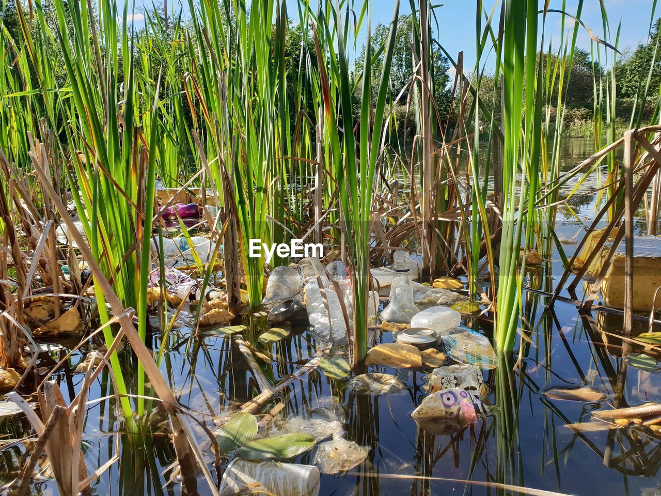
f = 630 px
[request] How far is the plastic bag @ (445,411) located from the point at (100,162)?
[reply] Around 717 millimetres, point to point.
[request] Estimate, in the real 3D scene, the distance from the clear plastic wrapper @ (311,427) to the clear plastic bottle @ (400,293).
[reply] Around 575 millimetres, point to point.
[request] Where along the depth axis is the plastic bag @ (445,411), counting from the camera?
[reply] Estimated at 1086 millimetres.
[request] Can you tell how far the clear plastic wrapper @ (311,427) is from the camera?
[reply] Approximately 1079 millimetres.
[request] Is the point at (477,346) more remote from the camera than the clear plastic bottle @ (400,293)?
[reply] No
[request] Guess how far the point at (100,162) is from the lens.
[reply] Roughly 1042 millimetres.
